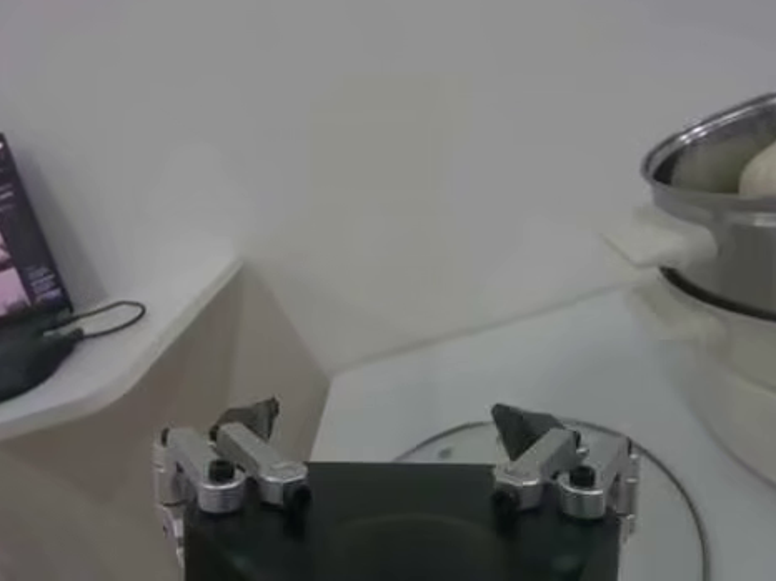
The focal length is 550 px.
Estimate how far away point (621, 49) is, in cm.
62.1
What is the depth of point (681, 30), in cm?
60.7
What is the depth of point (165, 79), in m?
0.696
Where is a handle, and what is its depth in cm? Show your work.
Position in the image: (653, 238)
Edges: (603, 238), (710, 234)
Size in the image = √((710 − 603)² + (238 − 234)²) = 107 px
True size ≈ 6.7 cm
Depth = focal length × true size ÷ size in the image = 550 × 6.7 ÷ 107 = 34.4 cm
